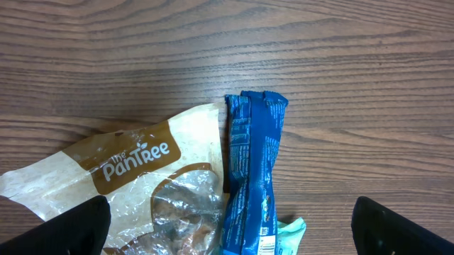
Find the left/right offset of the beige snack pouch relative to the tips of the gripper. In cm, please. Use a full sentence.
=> The side offset from the fingertips to the beige snack pouch works out to 6.2 cm left.
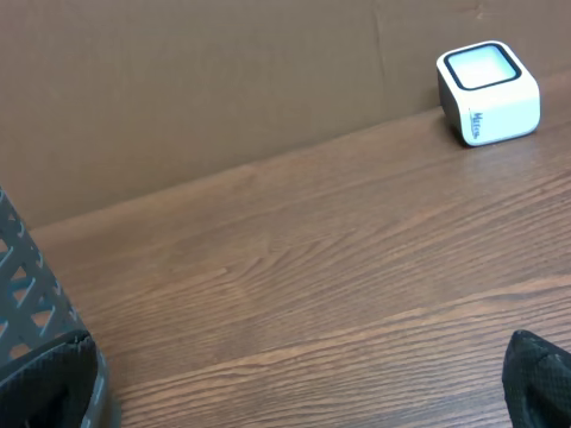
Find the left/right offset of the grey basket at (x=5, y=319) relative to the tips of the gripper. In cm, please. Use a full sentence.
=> The side offset from the fingertips to the grey basket works out to 14.9 cm left.
